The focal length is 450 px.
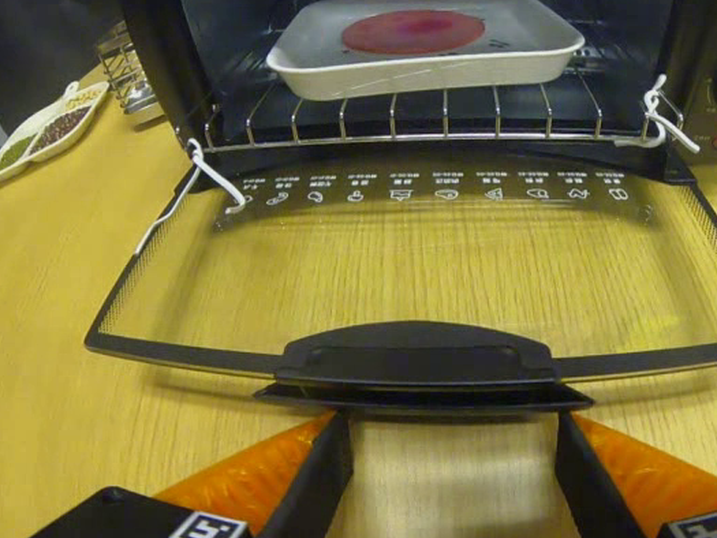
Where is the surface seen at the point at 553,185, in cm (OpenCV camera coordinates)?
(9.4, -4.7, 19.9)

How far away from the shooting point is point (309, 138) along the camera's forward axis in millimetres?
202

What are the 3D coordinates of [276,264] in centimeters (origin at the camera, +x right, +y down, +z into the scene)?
(-3.8, -0.2, 20.3)

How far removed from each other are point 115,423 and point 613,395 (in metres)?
0.204

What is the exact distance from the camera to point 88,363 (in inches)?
7.49

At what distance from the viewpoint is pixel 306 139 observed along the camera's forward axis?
203 millimetres

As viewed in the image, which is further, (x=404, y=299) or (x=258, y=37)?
(x=258, y=37)

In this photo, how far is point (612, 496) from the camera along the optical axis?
0.266 ft

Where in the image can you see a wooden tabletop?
[29,344]

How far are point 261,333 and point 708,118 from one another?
0.784 feet

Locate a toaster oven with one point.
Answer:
[466,17]

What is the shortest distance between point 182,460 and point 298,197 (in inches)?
5.96

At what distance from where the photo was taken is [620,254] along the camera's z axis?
0.171m

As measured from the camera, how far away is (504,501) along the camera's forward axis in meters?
0.122

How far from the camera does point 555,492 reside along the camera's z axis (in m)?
0.119

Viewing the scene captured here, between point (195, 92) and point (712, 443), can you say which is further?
point (195, 92)

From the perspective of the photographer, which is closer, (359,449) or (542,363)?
(542,363)

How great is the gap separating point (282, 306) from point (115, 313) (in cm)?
7.1

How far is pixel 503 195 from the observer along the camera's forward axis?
202 millimetres
